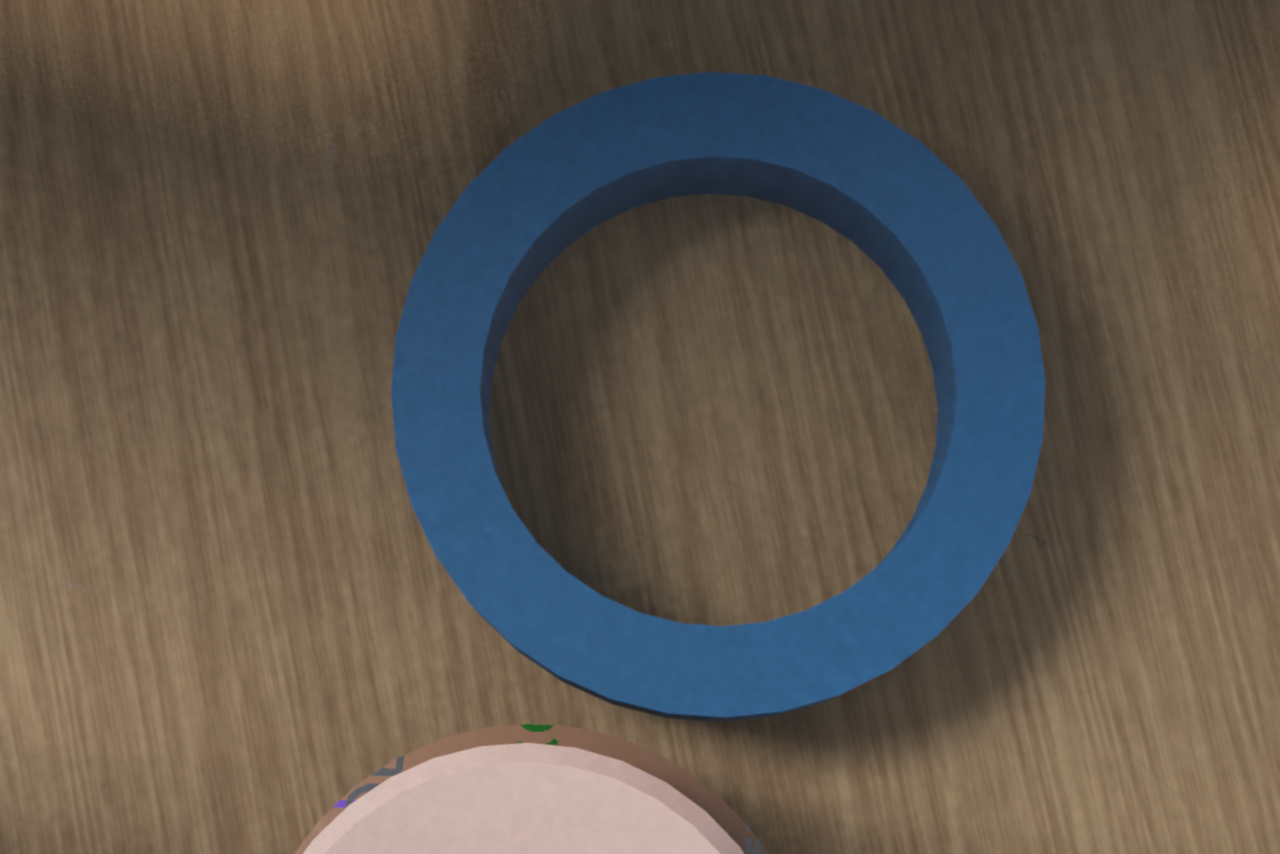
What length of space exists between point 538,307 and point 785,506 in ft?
0.18

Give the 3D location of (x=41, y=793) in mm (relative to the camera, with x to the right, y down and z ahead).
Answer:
(-99, 61, 388)

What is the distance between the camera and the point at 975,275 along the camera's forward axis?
0.38 meters

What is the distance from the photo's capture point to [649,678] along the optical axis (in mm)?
367

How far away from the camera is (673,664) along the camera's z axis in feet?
1.21

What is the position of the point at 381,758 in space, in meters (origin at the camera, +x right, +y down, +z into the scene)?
(-0.043, 0.055, 0.389)

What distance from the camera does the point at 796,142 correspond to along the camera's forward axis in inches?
14.97

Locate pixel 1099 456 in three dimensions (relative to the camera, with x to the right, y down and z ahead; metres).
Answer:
(0.078, 0.005, 0.397)

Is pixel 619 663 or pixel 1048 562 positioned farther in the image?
pixel 1048 562

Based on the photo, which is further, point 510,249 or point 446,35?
point 446,35

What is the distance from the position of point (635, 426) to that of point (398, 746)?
67 mm

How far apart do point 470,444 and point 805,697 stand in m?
0.07

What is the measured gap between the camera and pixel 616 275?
0.40 metres

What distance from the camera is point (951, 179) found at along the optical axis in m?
0.38

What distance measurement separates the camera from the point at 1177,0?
409 mm

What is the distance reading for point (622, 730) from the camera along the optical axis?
0.39 metres

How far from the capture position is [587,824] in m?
0.25

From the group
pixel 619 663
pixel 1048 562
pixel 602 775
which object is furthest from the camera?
pixel 1048 562

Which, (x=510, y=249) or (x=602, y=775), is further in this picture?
(x=510, y=249)

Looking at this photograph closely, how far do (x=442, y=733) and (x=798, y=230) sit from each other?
0.10m

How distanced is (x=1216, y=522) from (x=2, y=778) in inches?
8.15

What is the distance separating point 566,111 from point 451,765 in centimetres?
15.9

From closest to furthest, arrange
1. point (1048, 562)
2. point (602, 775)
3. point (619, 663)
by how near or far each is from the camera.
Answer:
point (602, 775)
point (619, 663)
point (1048, 562)
